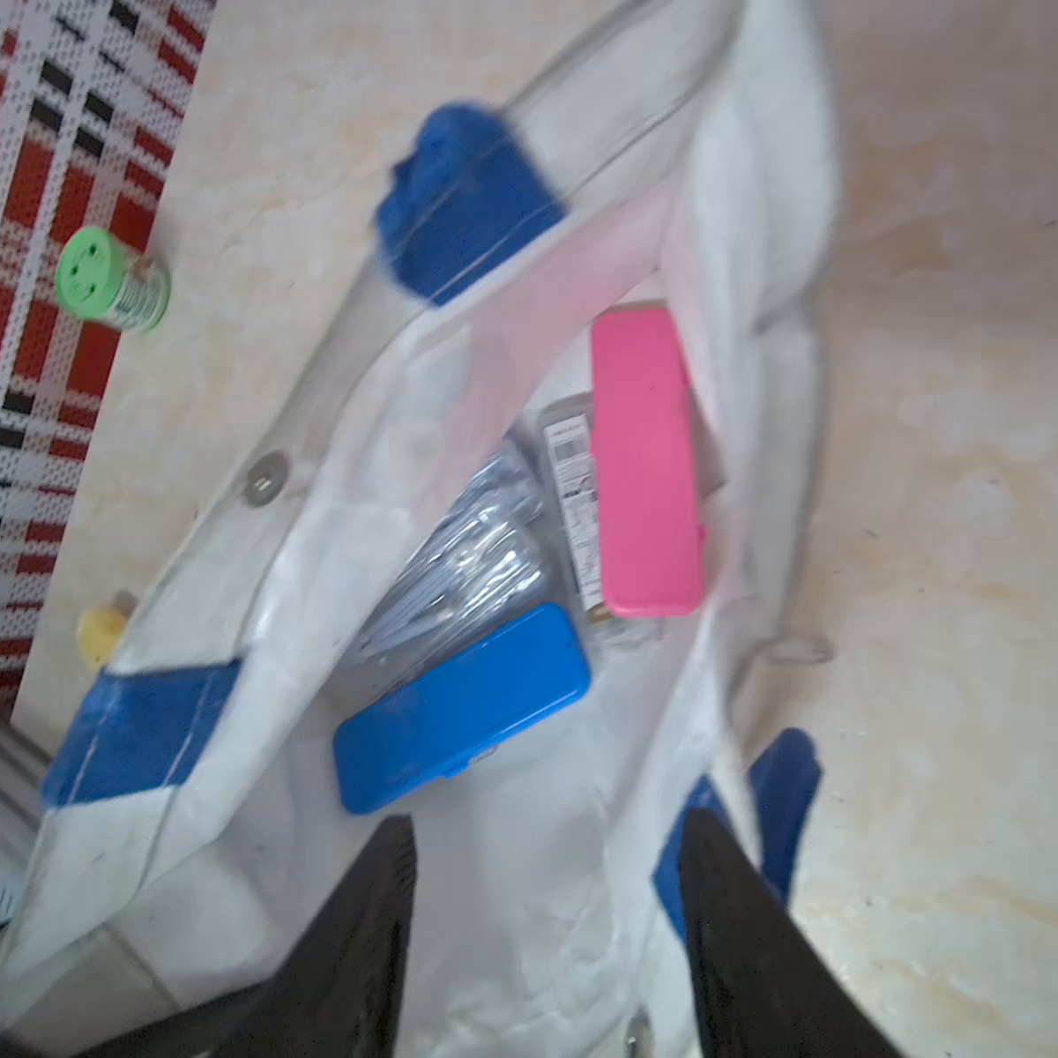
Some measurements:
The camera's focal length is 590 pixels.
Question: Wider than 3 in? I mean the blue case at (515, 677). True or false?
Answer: false

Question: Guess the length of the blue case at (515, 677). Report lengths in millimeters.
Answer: 152 mm

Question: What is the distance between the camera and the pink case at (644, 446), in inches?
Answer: 12.1 in

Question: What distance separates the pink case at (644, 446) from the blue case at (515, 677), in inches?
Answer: 5.1 in

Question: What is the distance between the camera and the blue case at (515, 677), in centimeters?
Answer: 30.5 cm

